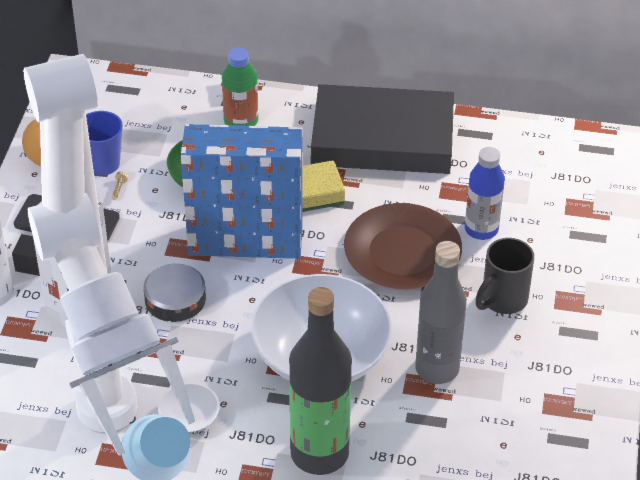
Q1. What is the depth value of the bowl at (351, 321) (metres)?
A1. It's 2.32 metres away.

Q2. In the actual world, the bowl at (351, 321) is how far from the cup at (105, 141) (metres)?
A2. roughly 0.46 metres

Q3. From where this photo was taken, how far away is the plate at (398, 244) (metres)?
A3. Depth: 2.43 metres.

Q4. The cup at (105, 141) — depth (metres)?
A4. That's 2.47 metres.

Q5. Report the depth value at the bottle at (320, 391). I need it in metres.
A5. Estimated at 2.03 metres.

